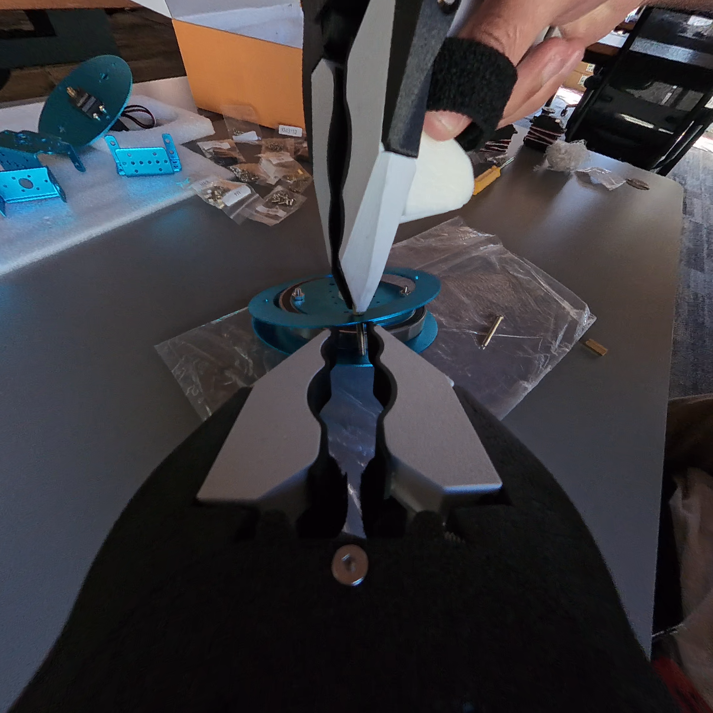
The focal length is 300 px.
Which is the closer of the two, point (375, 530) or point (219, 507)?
point (219, 507)

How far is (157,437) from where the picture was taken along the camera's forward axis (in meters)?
0.164

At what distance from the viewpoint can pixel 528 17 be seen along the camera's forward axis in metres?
0.097

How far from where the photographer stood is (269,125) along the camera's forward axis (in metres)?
0.408

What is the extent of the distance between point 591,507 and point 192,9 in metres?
0.671

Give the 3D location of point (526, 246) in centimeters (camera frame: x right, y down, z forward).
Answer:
(18.0, -11.7, 31.8)

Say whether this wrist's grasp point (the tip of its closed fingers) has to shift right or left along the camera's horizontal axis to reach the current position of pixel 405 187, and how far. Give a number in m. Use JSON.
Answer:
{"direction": "right", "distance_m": 0.018}

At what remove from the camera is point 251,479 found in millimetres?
67

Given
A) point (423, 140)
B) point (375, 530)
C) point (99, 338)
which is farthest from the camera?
point (99, 338)

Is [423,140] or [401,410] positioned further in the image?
[423,140]

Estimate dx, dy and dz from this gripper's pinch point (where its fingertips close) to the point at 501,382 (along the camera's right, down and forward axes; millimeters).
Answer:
(103, 33, 59)

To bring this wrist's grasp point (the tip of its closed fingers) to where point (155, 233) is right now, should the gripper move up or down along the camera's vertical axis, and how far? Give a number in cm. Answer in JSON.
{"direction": "up", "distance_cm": 9.2}

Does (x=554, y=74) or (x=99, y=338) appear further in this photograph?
(x=99, y=338)

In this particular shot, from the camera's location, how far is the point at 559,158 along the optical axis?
0.425 m

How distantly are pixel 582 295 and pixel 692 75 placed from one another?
81.11 inches

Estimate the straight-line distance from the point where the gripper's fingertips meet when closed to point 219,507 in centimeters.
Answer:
10.5

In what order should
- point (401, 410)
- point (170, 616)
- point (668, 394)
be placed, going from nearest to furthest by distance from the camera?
point (170, 616), point (401, 410), point (668, 394)

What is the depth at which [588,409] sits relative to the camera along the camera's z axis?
208mm

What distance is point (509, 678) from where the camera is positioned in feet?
0.128

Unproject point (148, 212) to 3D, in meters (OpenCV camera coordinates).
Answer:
(-0.191, -0.132, 0.274)

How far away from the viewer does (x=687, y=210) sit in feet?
7.451

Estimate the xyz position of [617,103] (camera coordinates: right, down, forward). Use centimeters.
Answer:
(135.3, -131.3, 155.4)

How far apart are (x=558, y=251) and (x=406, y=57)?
311 millimetres

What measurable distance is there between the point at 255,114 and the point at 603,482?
0.524 meters

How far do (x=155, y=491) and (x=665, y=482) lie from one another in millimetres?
534

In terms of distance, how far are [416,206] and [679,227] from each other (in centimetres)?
48.7

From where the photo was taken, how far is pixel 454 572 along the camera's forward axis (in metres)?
0.049
